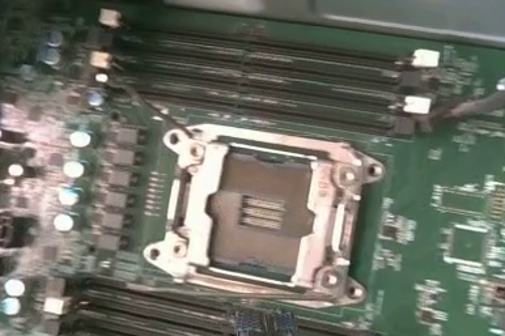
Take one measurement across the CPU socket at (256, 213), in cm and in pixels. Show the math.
Physical span ≈ 8.4 cm
Endpoints: (171, 200), (352, 228)
Span in pixels = √((352 - 171)² + (228 - 200)²) = 183 px
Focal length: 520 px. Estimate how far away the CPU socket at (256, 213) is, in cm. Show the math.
Distance = focal length · physical span / span in pixels = 520 · 8.4 / 183 = 23.9 cm
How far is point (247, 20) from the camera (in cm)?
24.6
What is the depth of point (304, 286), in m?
0.232
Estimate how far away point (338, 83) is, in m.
0.237
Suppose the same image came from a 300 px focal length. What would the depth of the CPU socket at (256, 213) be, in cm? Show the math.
Distance = focal length · physical span / span in pixels = 300 · 8.4 / 183 = 13.8 cm
